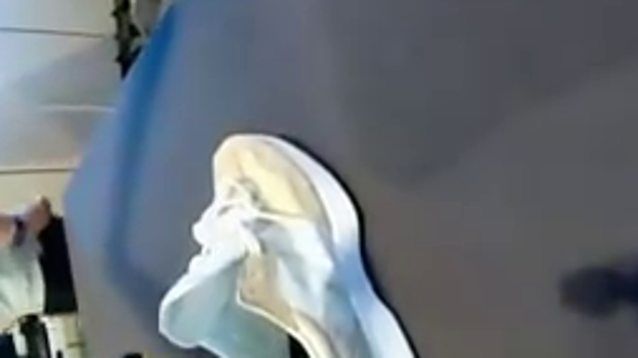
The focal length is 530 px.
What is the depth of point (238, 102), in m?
0.560
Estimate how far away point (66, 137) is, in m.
2.390
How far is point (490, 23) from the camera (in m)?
0.318
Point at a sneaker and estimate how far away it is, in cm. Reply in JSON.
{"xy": [281, 296], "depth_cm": 35.5}
